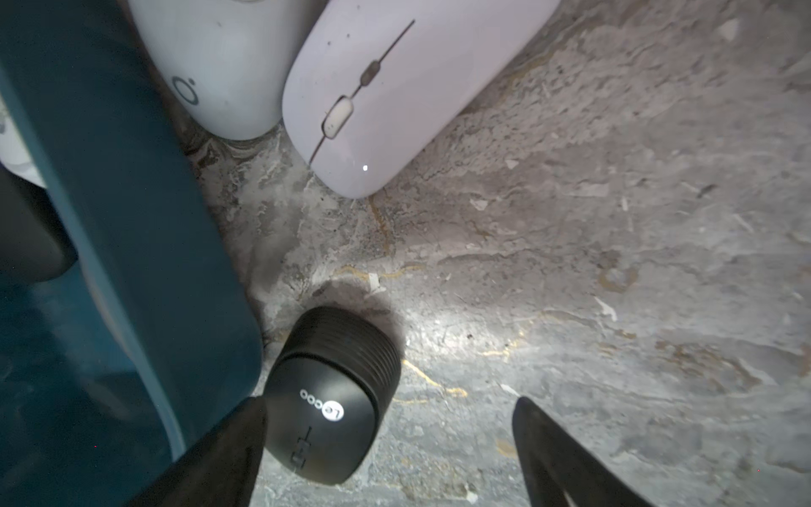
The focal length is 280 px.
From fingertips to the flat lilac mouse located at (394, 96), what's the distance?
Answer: 0.101m
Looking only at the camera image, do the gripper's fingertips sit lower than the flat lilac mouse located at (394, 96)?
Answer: yes
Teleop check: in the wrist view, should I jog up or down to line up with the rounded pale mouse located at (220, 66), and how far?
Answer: up by 0.098m
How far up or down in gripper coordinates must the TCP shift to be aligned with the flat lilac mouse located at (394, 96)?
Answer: up by 0.088m
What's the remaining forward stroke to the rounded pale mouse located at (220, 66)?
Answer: 0.059m
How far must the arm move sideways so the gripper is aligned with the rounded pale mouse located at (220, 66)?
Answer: left by 0.064m
